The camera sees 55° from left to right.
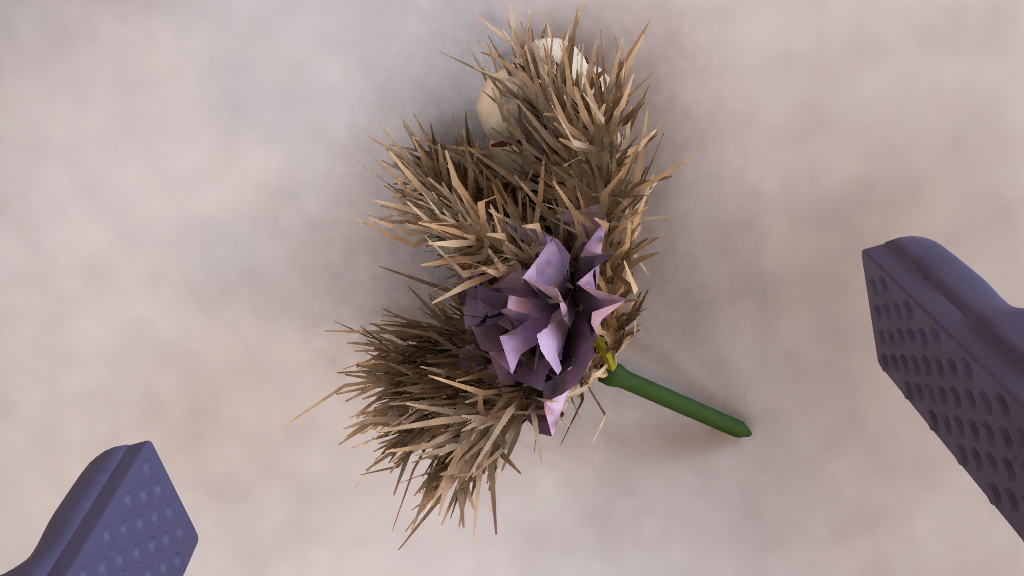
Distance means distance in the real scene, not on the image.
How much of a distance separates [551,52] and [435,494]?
0.307ft

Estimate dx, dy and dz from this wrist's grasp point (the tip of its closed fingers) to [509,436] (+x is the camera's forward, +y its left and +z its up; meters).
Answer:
(0.050, 0.001, -0.013)

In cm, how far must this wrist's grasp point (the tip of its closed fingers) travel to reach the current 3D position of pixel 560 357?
5.3

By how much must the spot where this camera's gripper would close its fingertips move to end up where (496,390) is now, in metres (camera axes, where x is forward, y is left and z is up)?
(0.055, 0.003, -0.004)

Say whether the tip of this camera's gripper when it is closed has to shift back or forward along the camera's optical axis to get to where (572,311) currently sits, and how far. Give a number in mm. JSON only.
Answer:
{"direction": "forward", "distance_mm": 57}

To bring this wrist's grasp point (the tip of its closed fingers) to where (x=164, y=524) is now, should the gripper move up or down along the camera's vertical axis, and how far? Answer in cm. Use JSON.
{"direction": "down", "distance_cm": 1.9}

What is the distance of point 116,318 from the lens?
28.1 cm

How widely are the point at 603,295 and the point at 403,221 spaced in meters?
0.046

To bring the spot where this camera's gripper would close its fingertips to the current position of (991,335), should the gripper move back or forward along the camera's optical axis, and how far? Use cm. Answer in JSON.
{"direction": "back", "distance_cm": 4.0}

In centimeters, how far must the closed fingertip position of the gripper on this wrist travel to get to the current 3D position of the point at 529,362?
5.5

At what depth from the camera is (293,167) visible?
0.262 metres

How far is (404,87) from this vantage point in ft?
0.827

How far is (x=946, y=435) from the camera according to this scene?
127 mm

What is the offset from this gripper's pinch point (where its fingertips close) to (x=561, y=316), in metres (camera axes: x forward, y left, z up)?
(0.044, -0.010, 0.012)

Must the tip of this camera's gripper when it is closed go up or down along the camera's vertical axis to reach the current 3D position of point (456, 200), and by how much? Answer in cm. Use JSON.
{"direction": "up", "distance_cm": 3.5}

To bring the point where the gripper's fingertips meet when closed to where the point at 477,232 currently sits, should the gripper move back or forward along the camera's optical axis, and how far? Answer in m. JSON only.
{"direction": "forward", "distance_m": 0.041}

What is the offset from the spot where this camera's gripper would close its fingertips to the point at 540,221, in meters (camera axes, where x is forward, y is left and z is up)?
(0.058, -0.006, 0.032)

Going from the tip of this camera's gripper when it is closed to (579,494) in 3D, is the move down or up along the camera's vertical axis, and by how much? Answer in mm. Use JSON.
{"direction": "down", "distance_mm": 40}

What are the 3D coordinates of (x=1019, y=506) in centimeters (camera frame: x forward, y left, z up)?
(10.6, -5.5, -2.4)
